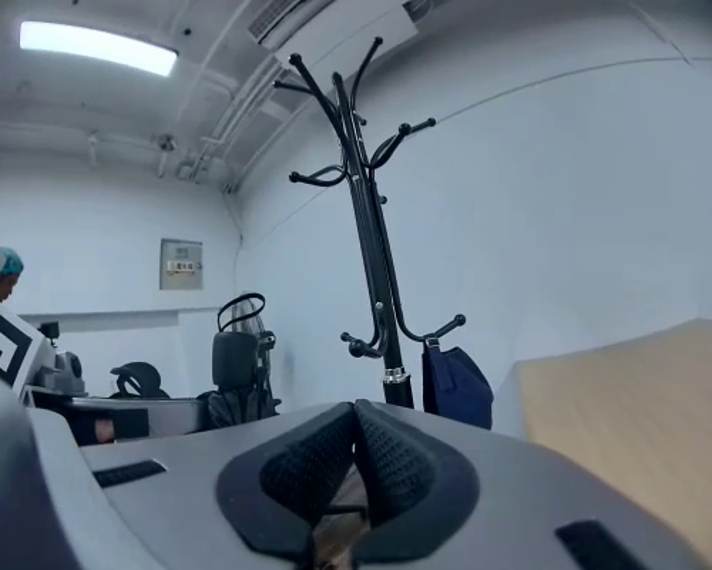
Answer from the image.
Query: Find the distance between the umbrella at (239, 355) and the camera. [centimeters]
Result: ~17.8 cm
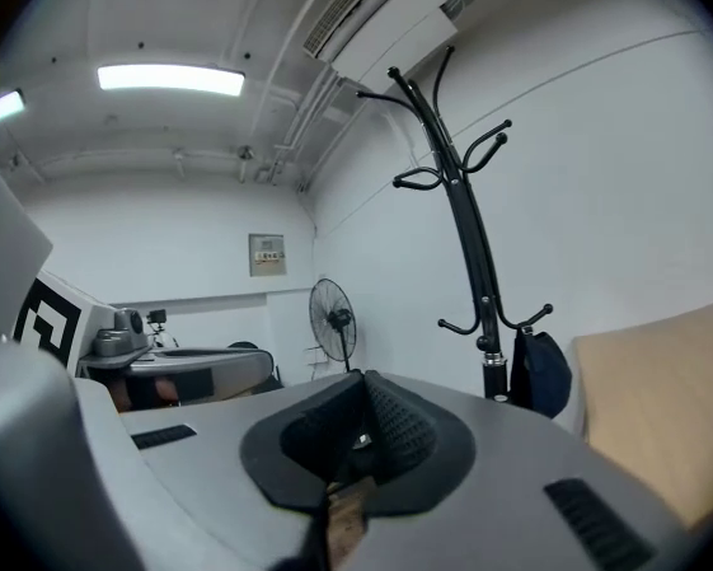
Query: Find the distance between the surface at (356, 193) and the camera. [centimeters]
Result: ~204.8 cm
